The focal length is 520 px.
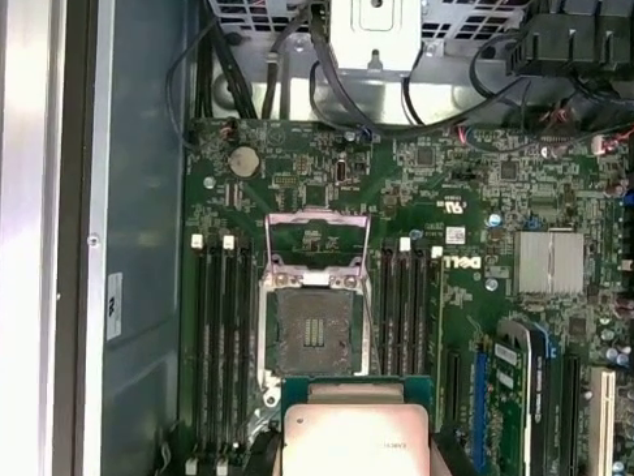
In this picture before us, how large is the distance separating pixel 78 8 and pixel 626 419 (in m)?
0.404

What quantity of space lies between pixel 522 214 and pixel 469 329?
0.286 feet

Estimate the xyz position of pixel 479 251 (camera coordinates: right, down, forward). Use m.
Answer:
(0.112, 0.009, 0.353)

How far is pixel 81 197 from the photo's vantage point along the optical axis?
0.664ft

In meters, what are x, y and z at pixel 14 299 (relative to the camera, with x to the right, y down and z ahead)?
(-0.218, 0.044, 0.373)

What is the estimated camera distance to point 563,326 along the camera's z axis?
13.86 inches

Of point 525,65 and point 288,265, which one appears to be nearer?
point 525,65

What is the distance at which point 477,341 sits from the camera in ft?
1.154

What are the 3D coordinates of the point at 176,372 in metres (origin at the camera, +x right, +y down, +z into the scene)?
(-0.095, 0.091, 0.350)

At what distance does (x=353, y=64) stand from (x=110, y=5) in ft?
0.401

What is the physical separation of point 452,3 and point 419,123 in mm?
80

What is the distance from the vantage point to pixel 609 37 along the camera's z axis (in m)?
0.281

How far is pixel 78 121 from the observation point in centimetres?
20.2

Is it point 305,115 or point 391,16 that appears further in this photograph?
point 305,115

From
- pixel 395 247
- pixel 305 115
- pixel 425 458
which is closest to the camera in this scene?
pixel 425 458

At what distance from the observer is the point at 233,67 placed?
0.365 meters

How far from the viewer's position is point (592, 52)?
0.917 ft

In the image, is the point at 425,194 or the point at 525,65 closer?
the point at 525,65

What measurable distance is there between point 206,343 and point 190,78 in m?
0.183

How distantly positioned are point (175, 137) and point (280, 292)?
12.2 cm

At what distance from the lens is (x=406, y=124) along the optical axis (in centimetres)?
36.9

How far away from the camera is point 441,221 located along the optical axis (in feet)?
1.159

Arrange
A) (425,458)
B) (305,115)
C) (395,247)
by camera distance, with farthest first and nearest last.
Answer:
1. (305,115)
2. (395,247)
3. (425,458)
